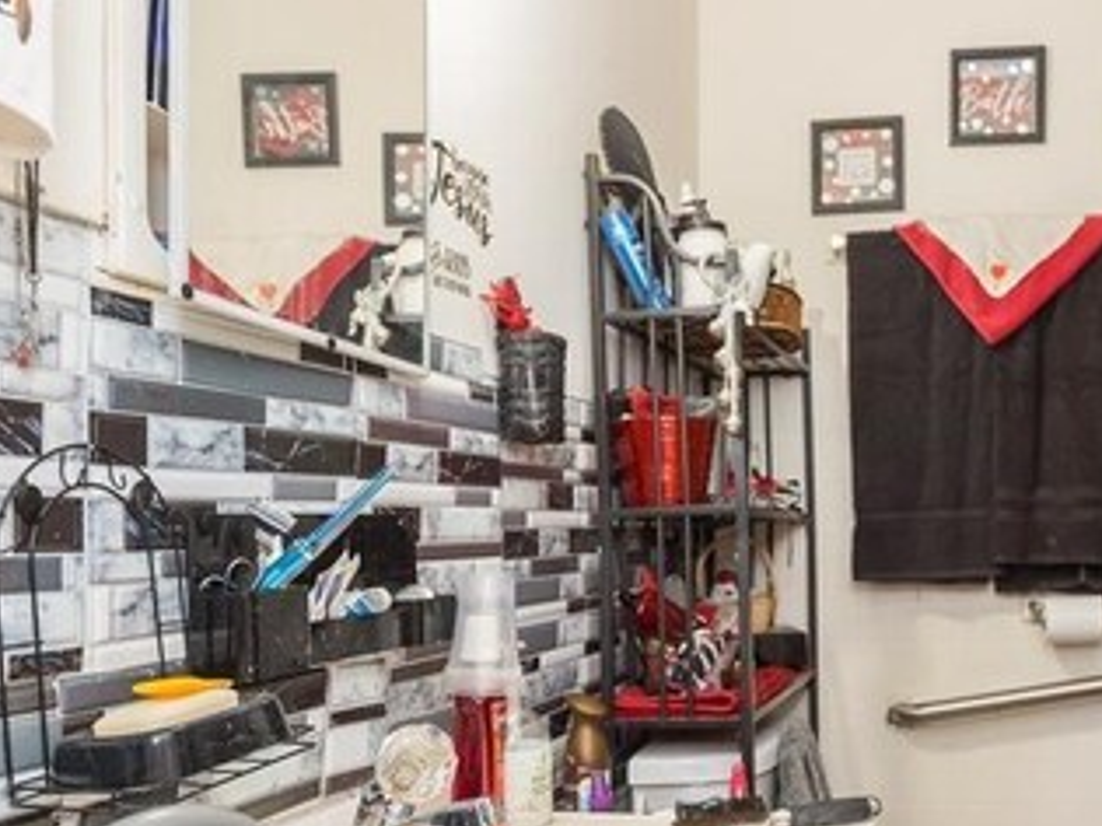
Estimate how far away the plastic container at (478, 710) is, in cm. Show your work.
Edges: (500, 565), (500, 825)
Real size ≈ 27.0 cm
Size in pixels = 825 − 565 = 260 px
Focal length ≈ 1360 px
Distance = focal length × real size / size in pixels = 1360 × 27.0 / 260 = 141.2 cm
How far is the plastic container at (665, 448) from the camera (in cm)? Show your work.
Edges: (649, 389), (649, 508)
Real size ≈ 17.2 cm
Size in pixels = 508 − 389 = 119 px
Distance = focal length × real size / size in pixels = 1360 × 17.2 / 119 = 196.6 cm
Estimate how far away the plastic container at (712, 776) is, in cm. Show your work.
Edges: (627, 781), (775, 760)
Real size ≈ 20.4 cm
Size in pixels = √((775 − 627)² + (781 − 760)²) = 149 px
Distance = focal length × real size / size in pixels = 1360 × 20.4 / 149 = 186.2 cm
